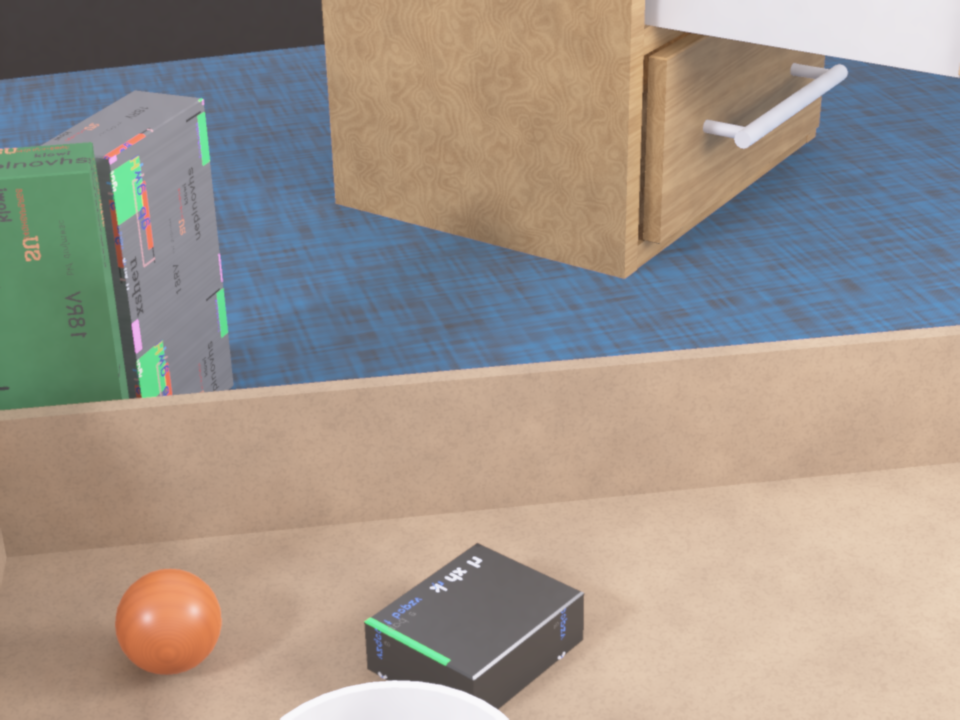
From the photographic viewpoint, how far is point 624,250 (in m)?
0.982

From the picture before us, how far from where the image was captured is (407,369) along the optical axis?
89.4 centimetres

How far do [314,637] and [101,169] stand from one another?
236 mm

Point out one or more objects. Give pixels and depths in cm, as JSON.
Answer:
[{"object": "ball", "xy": [168, 621], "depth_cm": 63.8}]

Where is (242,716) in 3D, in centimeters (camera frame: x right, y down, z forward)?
(-9.4, 14.2, 63.9)

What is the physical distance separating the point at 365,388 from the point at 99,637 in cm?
15.8

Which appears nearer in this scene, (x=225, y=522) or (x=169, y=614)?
(x=169, y=614)

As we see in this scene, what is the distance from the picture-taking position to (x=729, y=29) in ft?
2.983

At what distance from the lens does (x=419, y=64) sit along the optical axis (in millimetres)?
1013

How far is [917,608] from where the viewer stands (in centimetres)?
69.2

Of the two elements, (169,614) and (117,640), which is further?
(117,640)

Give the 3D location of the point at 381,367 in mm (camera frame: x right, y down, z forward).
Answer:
(-55, 4, 897)

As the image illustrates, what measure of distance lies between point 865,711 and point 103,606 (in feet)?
1.069

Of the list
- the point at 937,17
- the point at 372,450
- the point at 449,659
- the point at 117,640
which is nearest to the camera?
the point at 449,659

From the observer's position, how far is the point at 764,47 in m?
1.051

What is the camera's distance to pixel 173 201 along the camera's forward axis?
791 mm

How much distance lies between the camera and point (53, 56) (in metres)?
3.950

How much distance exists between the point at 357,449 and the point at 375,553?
48 millimetres
